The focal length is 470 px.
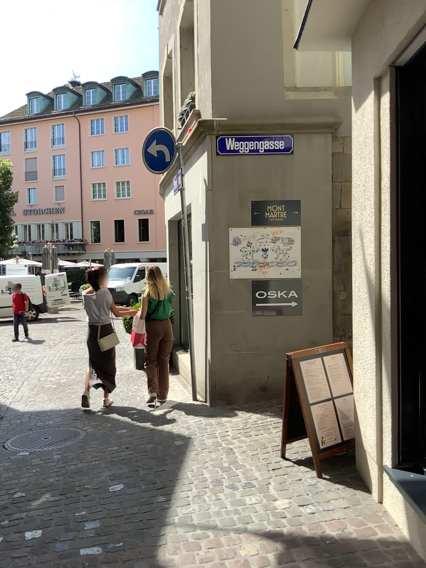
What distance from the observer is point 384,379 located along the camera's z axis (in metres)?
2.71

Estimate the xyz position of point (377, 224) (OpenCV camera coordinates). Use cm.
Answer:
(97, -34, 279)

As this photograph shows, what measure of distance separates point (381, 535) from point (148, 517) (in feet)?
4.30

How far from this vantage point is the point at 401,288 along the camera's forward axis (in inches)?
100

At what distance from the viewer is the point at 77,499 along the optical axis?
3.08m

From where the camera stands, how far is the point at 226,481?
10.4ft

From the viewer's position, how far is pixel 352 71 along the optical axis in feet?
10.1

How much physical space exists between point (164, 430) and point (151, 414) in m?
0.57

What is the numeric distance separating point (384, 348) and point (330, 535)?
3.43 feet

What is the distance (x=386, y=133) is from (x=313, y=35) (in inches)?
43.1

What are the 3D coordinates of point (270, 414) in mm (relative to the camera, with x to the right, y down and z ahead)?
(582, 1357, 4824)

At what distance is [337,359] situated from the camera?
3.50 m

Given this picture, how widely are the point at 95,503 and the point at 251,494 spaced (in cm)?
99

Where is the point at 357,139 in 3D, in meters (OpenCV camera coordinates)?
(0.92, -0.91, 3.02)

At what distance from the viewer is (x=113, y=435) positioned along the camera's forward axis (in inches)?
170

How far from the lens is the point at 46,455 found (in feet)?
12.8

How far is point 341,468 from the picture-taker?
327 cm
